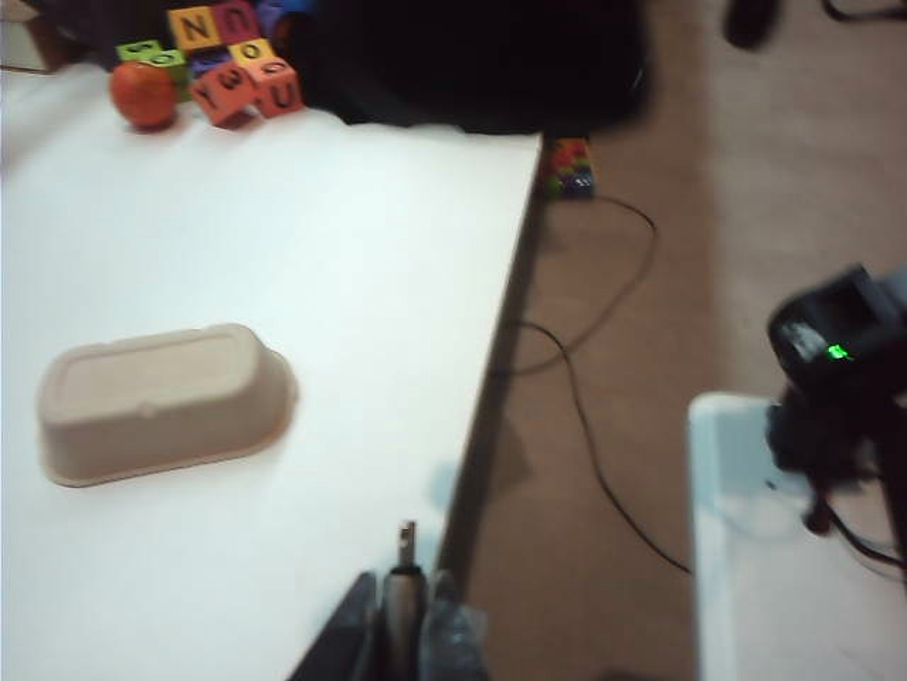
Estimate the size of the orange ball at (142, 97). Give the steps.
Actual size ~ 7.5 cm
Endpoints: (142, 63), (142, 126)
Apparent size = 126 - 63 = 63 px
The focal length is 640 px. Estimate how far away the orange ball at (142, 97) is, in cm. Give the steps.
Depth = focal length * actual size / apparent size = 640 * 7.5 / 63 = 76.2 cm
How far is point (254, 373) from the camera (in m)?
0.484
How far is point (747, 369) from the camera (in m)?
1.568
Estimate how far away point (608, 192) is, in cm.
210.4
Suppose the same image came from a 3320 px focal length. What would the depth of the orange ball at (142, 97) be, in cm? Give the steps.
Depth = focal length * actual size / apparent size = 3320 * 7.5 / 63 = 395.2 cm
